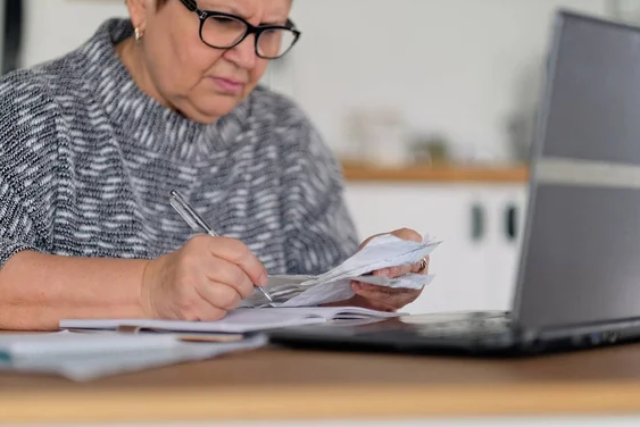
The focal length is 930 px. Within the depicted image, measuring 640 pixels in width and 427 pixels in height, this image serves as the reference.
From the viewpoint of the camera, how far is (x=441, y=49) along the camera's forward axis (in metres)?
3.15

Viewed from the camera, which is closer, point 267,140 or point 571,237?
point 571,237

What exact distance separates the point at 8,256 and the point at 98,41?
464 millimetres

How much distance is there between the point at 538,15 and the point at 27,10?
1709mm

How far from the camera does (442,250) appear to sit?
9.32 feet

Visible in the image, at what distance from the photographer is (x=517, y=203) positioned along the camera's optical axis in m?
2.86

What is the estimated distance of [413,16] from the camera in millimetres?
3143

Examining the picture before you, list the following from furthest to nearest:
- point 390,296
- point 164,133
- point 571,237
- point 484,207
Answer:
point 484,207
point 164,133
point 390,296
point 571,237

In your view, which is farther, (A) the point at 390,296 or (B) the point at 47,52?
(B) the point at 47,52

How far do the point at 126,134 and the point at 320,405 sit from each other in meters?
0.91

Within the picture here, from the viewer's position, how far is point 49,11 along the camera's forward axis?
9.93 ft

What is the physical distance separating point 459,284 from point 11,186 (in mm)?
1910

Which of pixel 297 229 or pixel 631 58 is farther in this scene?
pixel 297 229

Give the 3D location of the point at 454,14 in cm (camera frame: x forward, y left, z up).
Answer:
(315, -46, 68)

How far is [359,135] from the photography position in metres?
3.07

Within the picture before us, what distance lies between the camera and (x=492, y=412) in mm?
518

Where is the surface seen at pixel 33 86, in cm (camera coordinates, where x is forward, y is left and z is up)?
(124, 38, 17)

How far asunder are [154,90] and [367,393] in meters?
0.96

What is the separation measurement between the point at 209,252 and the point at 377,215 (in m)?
1.91

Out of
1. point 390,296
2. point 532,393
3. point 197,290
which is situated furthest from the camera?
point 390,296

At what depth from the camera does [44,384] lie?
544mm

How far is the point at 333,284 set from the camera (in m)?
1.04

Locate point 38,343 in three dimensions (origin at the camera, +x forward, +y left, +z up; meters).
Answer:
(0.67, 0.20, -0.09)
